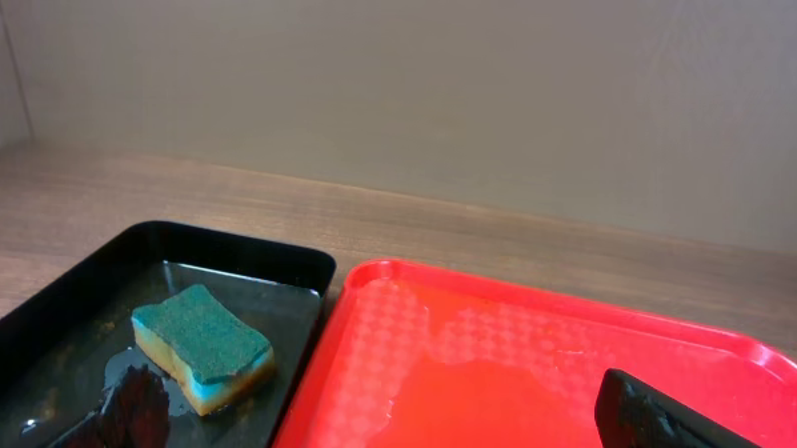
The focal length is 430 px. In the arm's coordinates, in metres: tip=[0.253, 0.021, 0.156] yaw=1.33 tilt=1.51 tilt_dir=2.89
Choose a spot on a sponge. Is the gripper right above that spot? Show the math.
Sponge: pixel (196, 340)
Spot straight below the gripper: below the picture
Gap right in the picture ≈ -0.104 m
Gap up in the picture ≈ 0.147 m
Picture right, in the arm's axes = (cos(yaw), sin(yaw)) = (cos(1.33), sin(1.33)) = (0.238, 0.971)
Picture up, in the arm's axes = (-sin(yaw), cos(yaw)) = (-0.971, 0.238)
Move = gap right × picture right + gap up × picture up = -0.104 × (0.238, 0.971) + 0.147 × (-0.971, 0.238) = (-0.167, -0.066) m
New position = tip + move = (0.253, 0.021) + (-0.167, -0.066) = (0.086, -0.045) m
Distance to move = √((-0.167)² + (-0.066)²) = 0.180 m
Lined up (within 0.02 m)? 0.180 ≥ 0.02, so no
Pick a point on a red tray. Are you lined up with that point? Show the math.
Red tray: pixel (463, 359)
Spot straight below the gripper: below the picture
Gap right in the picture ≈ 0.089 m
Gap up in the picture ≈ 0.188 m
Picture right, in the arm's axes = (cos(yaw), sin(yaw)) = (cos(1.33), sin(1.33)) = (0.238, 0.971)
Picture up, in the arm's axes = (-sin(yaw), cos(yaw)) = (-0.971, 0.238)
Move = gap right × picture right + gap up × picture up = 0.089 × (0.238, 0.971) + 0.188 × (-0.971, 0.238) = (-0.161, 0.131) m
New position = tip + move = (0.253, 0.021) + (-0.161, 0.131) = (0.092, 0.152) m
Distance to move = √((-0.161)² + 0.131²) = 0.208 m
Lined up (within 0.02 m)? 0.208 ≥ 0.02, so no
